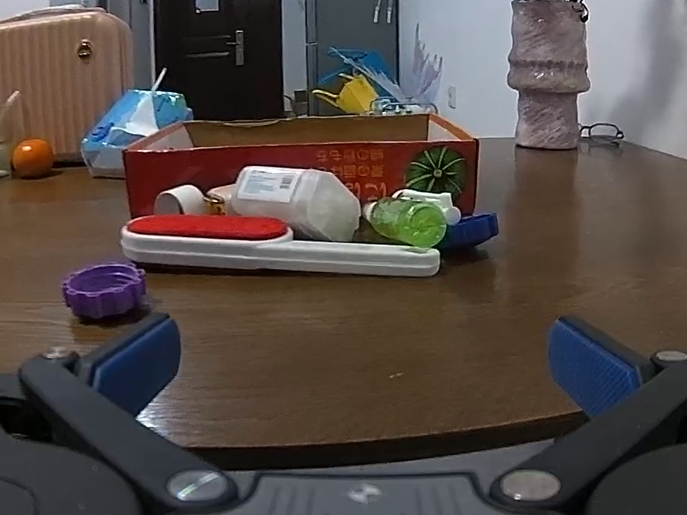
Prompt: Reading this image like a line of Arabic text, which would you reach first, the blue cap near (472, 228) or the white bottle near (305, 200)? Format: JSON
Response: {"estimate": "the blue cap"}

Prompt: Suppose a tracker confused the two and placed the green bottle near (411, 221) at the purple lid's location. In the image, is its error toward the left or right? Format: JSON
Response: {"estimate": "left"}

